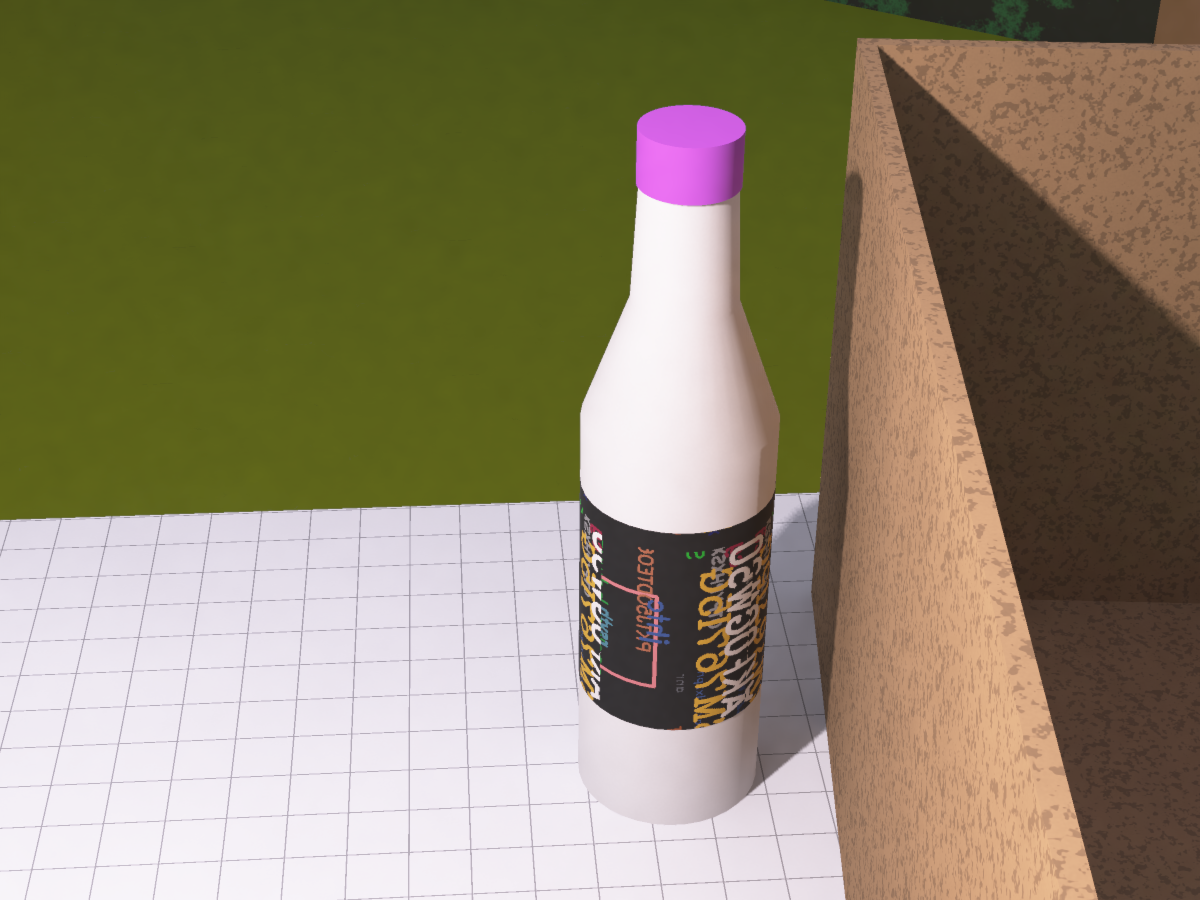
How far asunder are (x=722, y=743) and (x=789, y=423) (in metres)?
1.870

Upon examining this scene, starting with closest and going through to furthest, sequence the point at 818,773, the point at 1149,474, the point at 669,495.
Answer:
the point at 669,495 → the point at 818,773 → the point at 1149,474

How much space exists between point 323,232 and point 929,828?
8.372 ft

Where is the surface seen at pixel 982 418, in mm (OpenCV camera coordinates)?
(136, -11, 712)

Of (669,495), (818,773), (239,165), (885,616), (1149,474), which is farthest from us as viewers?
(239,165)

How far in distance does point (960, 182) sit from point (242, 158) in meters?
2.604

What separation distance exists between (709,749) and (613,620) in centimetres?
5.7

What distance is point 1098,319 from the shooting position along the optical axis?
2.264ft

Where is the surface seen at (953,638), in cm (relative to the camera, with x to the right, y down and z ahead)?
(7.6, 4.1, 43.2)

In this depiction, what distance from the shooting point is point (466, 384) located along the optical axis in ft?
8.424

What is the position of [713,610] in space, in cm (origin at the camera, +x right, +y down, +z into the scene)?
(3.4, 4.9, 60.9)

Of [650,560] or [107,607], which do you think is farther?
[107,607]

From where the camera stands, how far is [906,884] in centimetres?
49.4

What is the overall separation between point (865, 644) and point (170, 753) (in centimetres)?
24.5

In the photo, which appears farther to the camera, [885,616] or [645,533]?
[645,533]

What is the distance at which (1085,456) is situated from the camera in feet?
2.362

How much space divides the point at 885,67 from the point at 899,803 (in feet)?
0.825

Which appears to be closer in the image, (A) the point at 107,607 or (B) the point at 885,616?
(B) the point at 885,616

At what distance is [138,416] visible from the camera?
8.176 feet

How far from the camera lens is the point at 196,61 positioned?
11.463ft

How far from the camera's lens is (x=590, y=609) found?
62.6 cm

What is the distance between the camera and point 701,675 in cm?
62.1

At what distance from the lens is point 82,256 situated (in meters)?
2.859
